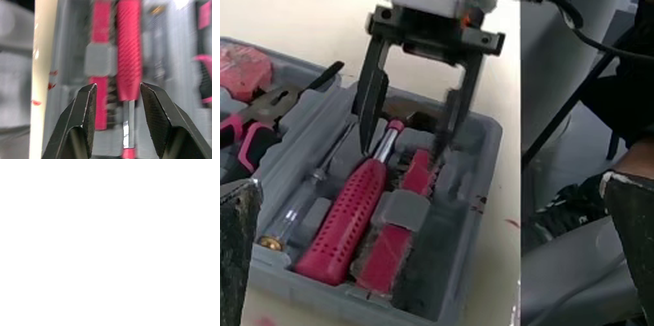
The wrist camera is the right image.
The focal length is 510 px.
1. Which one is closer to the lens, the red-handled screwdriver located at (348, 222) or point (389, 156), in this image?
The red-handled screwdriver located at (348, 222).
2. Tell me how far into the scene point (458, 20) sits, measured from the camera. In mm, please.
273 mm.
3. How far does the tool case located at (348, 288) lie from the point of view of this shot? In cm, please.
22.8 cm.
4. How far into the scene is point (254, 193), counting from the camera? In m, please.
0.097 m.
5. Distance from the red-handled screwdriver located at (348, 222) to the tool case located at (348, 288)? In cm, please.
4.1 cm.
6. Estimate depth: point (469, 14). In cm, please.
26.1 cm.
